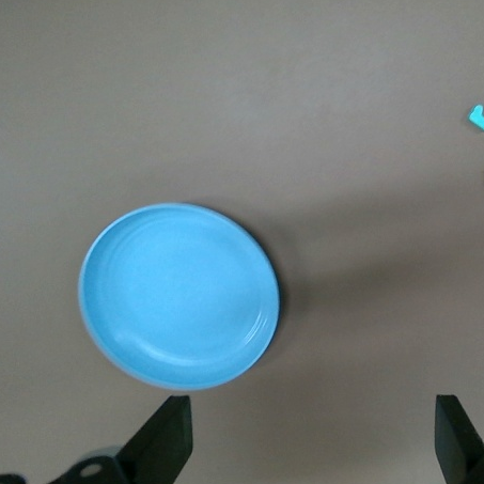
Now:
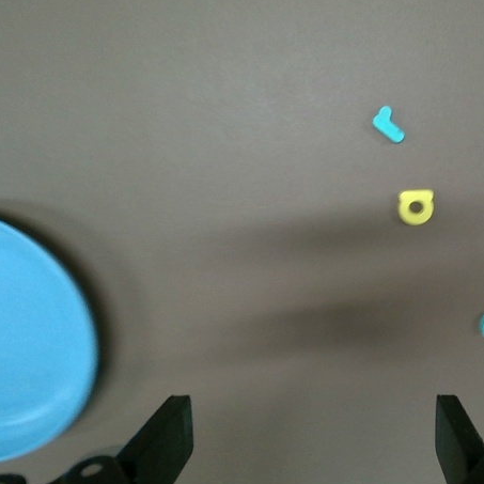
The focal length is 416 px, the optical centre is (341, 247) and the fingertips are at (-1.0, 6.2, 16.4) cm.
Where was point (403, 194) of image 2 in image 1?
out of view
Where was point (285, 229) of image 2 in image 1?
[406, 201]
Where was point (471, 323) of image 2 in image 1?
out of view
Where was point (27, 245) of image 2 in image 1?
[221, 223]
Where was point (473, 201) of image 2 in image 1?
out of view
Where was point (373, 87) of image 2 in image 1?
[468, 90]
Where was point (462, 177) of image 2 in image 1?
out of view
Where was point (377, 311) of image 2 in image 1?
[475, 257]
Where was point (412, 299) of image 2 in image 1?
out of view
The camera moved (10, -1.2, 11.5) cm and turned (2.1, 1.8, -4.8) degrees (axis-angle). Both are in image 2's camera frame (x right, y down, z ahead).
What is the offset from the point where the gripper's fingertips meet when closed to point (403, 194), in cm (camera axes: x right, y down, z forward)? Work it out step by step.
In image 1: out of view, so can't triangulate
Depth by eye: about 30.7 cm
Right of the camera = (x - centre x) * depth / focal length = (403 - 341) * 30.7 / 416 = 4.6 cm
Down from the camera = (y - centre y) * depth / focal length = (194 - 247) * 30.7 / 416 = -3.9 cm
From the fingertips = (right, down, depth) - fingertips = (4.6, -3.9, 30.7) - (-1.0, 6.2, 16.4) = (5.6, -10.1, 14.3) cm
Between the fingers? no
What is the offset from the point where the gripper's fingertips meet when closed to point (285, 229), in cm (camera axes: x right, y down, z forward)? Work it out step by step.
In image 1: (406, 201)
Lens distortion: small
Corrected for the turn = (406, 201) rotated by (-2.1, -1.8, 4.8) degrees = (395, 222)
Shift in x = 395 - 285 = 110 px
Pixels from centre = 395 - 341 = 54 px
Depth = (focal length * move right - pixels from centre * move ahead) / shift = (416 * 10 - 54 * 11.5) / 110 = (4160 - 621) / 110 = 3539 / 110 = 32.2 cm
Right of the camera = (x - centre x) * depth / focal length = (285 - 341) * 32.2 / 416 = -4.3 cm
Down from the camera = (y - centre y) * depth / focal length = (229 - 247) * 32.2 / 416 = -1.4 cm
From the fingertips = (right, down, depth) - fingertips = (-4.3, -1.4, 32.2) - (-1.0, 6.2, 16.4) = (-3.3, -7.6, 15.8) cm
Between the fingers? no
